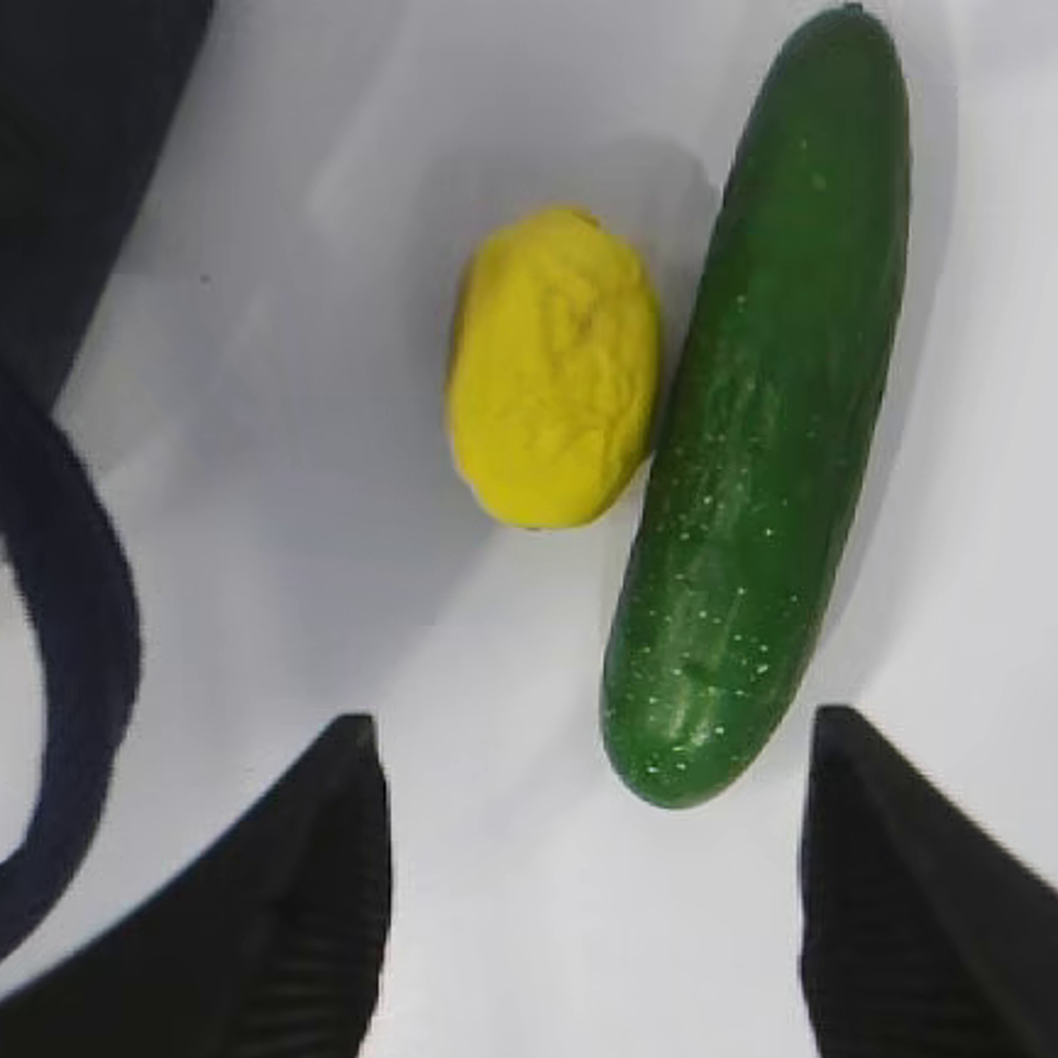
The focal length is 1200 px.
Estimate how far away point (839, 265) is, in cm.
25.0
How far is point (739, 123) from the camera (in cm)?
27.9
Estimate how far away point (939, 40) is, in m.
0.273
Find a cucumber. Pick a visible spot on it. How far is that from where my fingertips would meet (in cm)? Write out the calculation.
Where the fingertips would meet: pixel (585, 792), depth ~ 12.1 cm
Cucumber: pixel (778, 384), depth ~ 24.9 cm
Ahead = object depth - fingertip depth = 24.9 - 12.1 = 12.8 cm
Right of the fingertips ~ 3.9 cm
Down from the fingertips ~ -5.8 cm
Total distance = sqrt(ahead**2 + right**2 + down**2) = sqrt(12.8**2 + 3.9**2 + (-5.8)**2) = 14.6 cm
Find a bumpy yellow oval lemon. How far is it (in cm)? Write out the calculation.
Location: (555, 360)
Edge pixels: (537, 525), (572, 207)
Size in pixels = sqrt((572 - 537)**2 + (525 - 207)**2) = 320 px
Real size ~ 7.0 cm
Depth = focal length * real size / size in pixels = 1200 * 7.0 / 320 = 26.2 cm
